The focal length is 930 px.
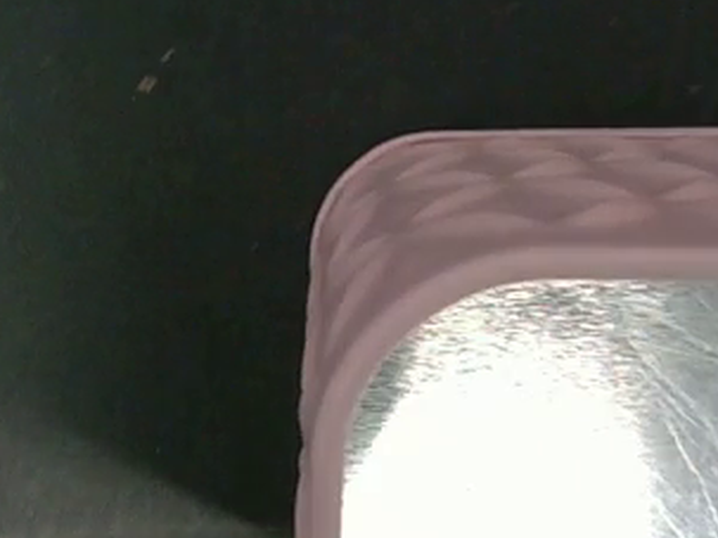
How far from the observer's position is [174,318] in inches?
3.98

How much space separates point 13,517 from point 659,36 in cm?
8.9

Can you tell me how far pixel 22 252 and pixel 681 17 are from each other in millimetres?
73

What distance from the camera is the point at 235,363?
0.339 ft

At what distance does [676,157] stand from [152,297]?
0.055m

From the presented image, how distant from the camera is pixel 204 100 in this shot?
0.096m

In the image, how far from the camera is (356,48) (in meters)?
0.098

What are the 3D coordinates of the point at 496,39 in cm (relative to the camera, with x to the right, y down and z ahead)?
(1.4, -2.3, 10.0)

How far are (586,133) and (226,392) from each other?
1.90 inches

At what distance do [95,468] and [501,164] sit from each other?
0.056 m

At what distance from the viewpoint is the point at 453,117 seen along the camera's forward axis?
10.1 cm

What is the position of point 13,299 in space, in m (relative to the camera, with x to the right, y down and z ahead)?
(-0.037, 0.003, 0.098)

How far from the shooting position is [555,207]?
77 millimetres

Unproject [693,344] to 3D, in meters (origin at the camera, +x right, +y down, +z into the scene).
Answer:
(0.038, 0.009, 0.109)

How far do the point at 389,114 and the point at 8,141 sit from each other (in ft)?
0.128

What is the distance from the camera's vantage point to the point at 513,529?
0.362 feet

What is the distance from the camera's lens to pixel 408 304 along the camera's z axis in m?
0.065

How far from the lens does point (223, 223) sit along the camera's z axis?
0.100 metres
